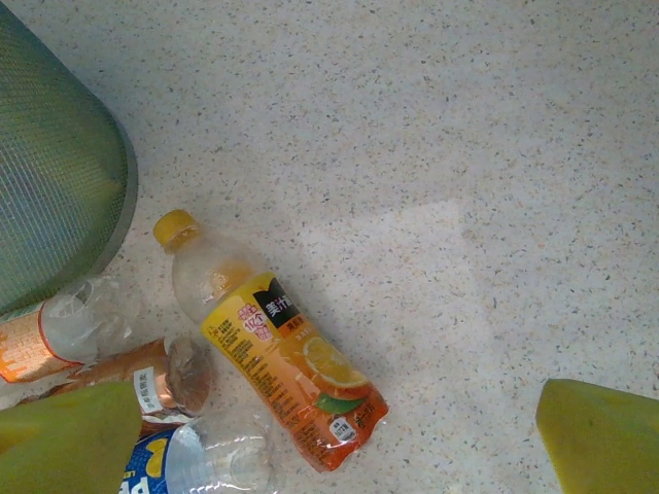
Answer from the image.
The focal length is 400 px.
**So how far away from us is the orange-label bottle near (278, 360) in this picture?
(A) 24.9 centimetres
(B) 85.9 centimetres
(C) 37.6 centimetres
(D) 56.8 centimetres**
(A) 24.9 centimetres

**Estimate how far the orange-label bottle near (278, 360) lies from the spot at pixel (65, 458) in the physical scene.
(A) 34.9 centimetres
(B) 66.4 centimetres
(C) 9.6 centimetres
(D) 18.3 centimetres**
(D) 18.3 centimetres

**how far between the spot at pixel (447, 206) and the spot at pixel (285, 424)
(A) 19.9 centimetres
(B) 43.4 centimetres**
(A) 19.9 centimetres

**How far from the camera would you say the spot at pixel (461, 49) is?
(A) 53.9 centimetres
(B) 33.9 centimetres**
(B) 33.9 centimetres

**How far is the spot at pixel (361, 382) beyond the spot at pixel (65, 458) as seen from the camera?
(A) 9.9 centimetres
(B) 18.6 centimetres**
(B) 18.6 centimetres

